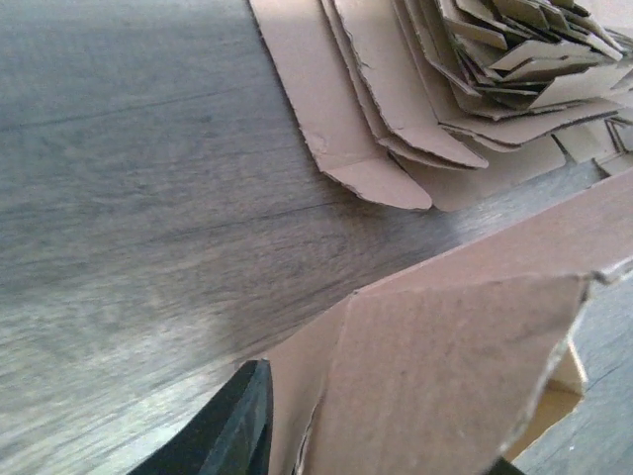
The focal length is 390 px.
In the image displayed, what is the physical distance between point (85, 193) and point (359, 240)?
0.500ft

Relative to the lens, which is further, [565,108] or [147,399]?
[565,108]

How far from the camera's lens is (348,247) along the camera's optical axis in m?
0.24

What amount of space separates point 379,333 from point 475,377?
0.03 meters

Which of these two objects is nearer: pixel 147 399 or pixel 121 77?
pixel 147 399

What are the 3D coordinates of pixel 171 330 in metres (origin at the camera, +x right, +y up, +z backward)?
(-0.073, -0.044, -0.189)

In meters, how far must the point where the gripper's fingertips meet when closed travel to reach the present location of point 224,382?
0.12

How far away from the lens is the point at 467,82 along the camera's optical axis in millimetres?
285

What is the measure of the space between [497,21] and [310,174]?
0.17 metres

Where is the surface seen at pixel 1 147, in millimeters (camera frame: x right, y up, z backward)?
(-145, 42, -174)

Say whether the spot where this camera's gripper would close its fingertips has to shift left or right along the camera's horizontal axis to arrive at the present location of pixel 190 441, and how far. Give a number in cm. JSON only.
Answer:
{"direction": "left", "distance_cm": 2.0}

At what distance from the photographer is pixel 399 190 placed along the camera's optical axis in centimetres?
24.2

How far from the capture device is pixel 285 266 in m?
0.22

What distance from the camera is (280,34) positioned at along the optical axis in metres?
0.25

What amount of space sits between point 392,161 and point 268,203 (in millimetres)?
94

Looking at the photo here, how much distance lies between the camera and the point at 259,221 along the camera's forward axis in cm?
22.0

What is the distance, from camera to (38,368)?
164mm

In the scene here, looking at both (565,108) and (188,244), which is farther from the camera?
(565,108)

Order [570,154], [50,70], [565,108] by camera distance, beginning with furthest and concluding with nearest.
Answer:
[570,154] > [565,108] > [50,70]

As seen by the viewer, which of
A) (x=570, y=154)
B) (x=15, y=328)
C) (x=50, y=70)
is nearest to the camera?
(x=15, y=328)

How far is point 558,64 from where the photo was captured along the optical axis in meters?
0.28

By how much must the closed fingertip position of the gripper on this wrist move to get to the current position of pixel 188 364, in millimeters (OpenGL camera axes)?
(-65, -26, -94)

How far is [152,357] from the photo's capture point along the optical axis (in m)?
0.18

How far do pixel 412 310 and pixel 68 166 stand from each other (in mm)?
181

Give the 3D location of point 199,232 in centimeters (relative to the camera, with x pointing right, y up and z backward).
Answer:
(-6.4, 0.5, -20.5)

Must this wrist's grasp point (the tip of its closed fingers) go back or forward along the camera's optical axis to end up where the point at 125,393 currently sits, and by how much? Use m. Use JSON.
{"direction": "forward", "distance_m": 0.081}

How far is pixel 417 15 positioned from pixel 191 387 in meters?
0.28
